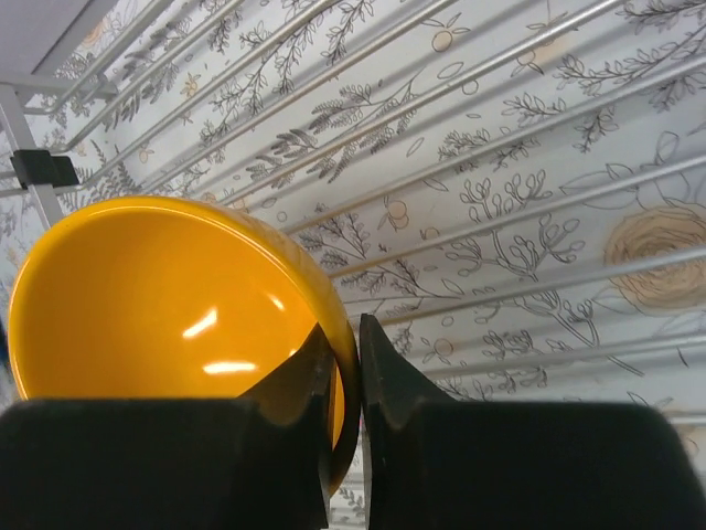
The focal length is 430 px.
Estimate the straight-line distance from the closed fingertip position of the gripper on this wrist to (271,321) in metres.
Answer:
0.033

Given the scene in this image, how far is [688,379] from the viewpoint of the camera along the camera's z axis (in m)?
0.161

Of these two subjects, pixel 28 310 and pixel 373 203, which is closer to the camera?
pixel 28 310

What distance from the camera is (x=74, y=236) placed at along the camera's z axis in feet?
0.413

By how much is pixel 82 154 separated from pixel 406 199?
0.857ft

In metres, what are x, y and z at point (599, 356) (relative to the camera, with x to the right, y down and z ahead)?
(0.100, 0.035, 0.175)

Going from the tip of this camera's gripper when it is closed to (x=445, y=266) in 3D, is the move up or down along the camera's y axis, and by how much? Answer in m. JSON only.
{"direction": "up", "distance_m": 0.021}

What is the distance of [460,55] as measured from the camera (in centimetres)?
17.6

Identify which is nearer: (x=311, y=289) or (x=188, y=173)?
(x=311, y=289)

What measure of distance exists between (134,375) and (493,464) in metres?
0.164

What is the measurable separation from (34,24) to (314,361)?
35.3 cm

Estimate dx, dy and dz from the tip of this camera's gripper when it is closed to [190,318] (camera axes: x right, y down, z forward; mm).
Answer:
(-62, 0, 18)

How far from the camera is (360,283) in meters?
0.223

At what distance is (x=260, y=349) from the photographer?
0.167 meters

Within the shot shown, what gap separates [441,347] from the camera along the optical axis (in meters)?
0.209

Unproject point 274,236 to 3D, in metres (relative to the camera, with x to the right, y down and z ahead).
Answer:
(-0.022, -0.009, 0.122)

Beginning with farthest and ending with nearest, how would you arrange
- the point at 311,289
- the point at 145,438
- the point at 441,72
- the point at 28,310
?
1. the point at 441,72
2. the point at 28,310
3. the point at 311,289
4. the point at 145,438

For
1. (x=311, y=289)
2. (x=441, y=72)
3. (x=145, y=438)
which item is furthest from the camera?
(x=441, y=72)

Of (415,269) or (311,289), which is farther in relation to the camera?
(415,269)

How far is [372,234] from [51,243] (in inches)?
5.21

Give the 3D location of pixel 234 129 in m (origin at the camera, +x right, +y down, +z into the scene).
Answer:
(-0.067, -0.079, 0.242)

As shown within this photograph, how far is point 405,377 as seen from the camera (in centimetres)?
9.1

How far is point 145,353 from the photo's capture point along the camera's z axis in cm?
16.5

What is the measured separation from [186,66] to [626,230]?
0.791 ft

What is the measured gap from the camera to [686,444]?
0.544 ft

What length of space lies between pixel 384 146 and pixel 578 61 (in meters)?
0.083

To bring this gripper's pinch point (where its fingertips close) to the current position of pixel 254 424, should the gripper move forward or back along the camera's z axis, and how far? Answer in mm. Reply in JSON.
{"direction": "back", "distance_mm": 113}
